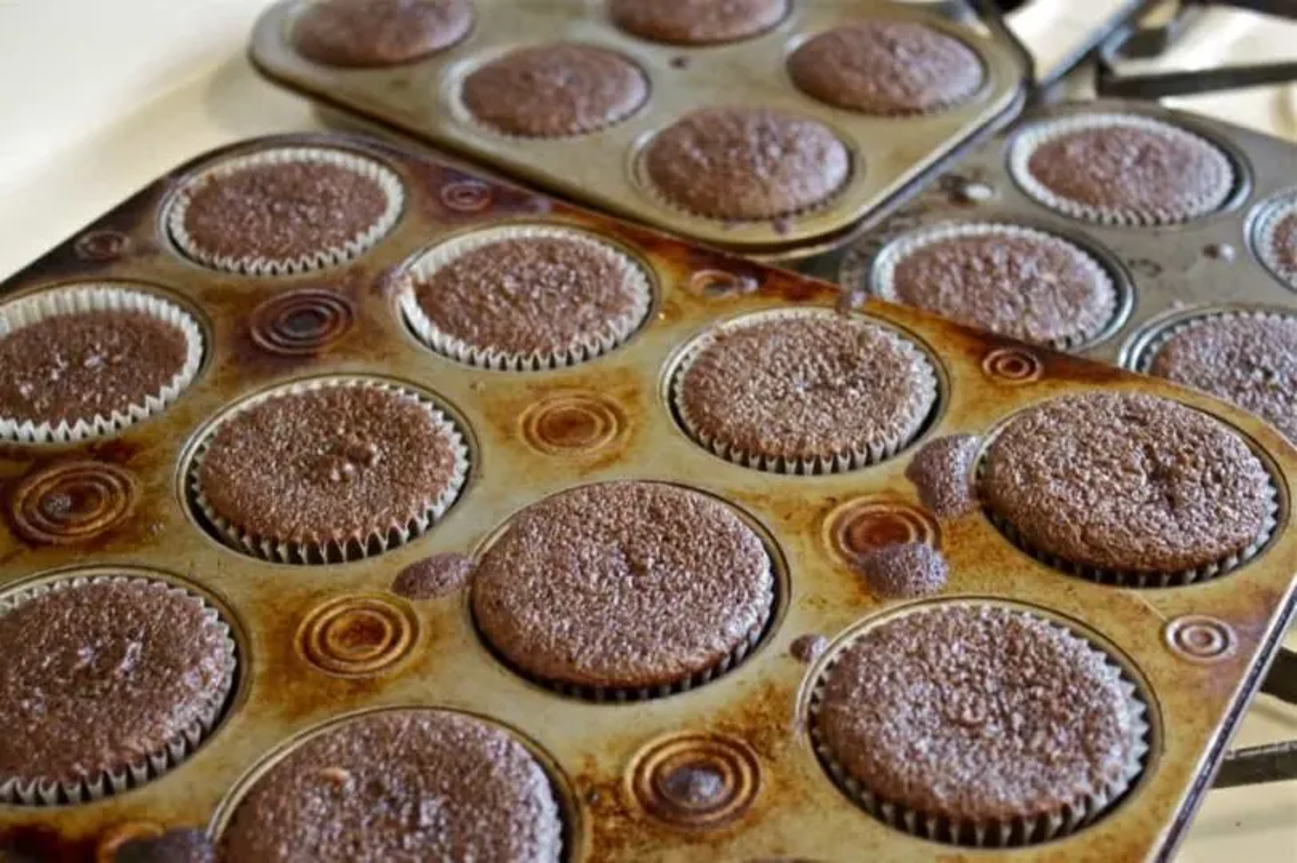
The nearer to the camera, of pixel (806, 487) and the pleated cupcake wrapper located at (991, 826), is the pleated cupcake wrapper located at (991, 826).
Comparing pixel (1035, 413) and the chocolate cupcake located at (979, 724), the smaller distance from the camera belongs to the chocolate cupcake located at (979, 724).
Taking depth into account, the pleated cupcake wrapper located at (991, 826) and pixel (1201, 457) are 0.124 metres apart.
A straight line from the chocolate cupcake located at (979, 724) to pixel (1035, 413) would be 0.103 metres long.
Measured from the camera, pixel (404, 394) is 0.587 metres away.
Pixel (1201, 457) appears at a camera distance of 0.553 metres.
